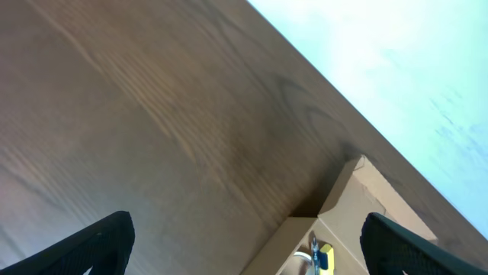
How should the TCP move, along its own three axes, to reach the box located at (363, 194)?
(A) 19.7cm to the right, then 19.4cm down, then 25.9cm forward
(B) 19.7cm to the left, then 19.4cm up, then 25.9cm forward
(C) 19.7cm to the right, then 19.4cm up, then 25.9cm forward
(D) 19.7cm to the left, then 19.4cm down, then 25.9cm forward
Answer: (A)
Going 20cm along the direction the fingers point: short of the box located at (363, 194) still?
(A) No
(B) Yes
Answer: (B)
